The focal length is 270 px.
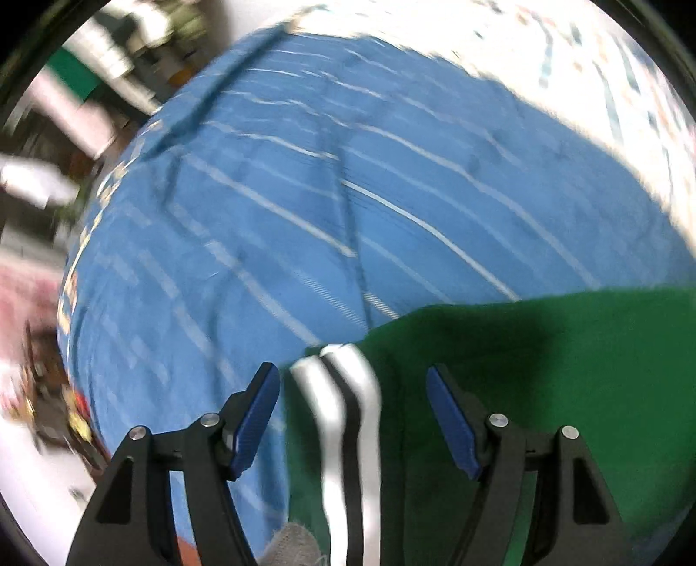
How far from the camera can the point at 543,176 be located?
184 millimetres

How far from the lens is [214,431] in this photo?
0.065 metres

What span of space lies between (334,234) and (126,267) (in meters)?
0.262

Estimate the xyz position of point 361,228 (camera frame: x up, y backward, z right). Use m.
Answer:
(0.049, -0.199, 0.009)

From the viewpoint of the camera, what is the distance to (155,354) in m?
0.202

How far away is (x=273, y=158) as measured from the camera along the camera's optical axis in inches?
9.37

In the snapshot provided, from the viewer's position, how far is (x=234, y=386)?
181 millimetres

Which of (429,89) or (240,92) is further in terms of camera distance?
(240,92)

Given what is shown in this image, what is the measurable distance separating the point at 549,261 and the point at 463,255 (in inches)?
2.97

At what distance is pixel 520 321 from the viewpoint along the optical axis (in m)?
0.148

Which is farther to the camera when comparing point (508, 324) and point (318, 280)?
point (318, 280)

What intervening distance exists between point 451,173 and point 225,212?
0.691 feet

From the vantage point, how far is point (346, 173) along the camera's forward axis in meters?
0.216

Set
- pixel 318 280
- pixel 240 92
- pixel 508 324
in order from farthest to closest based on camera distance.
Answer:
pixel 240 92 → pixel 318 280 → pixel 508 324

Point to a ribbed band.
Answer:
[344,418]

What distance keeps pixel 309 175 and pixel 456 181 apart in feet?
0.420

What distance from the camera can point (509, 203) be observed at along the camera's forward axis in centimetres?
18.3

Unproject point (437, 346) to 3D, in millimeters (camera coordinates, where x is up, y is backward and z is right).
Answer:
(-32, -154, 54)
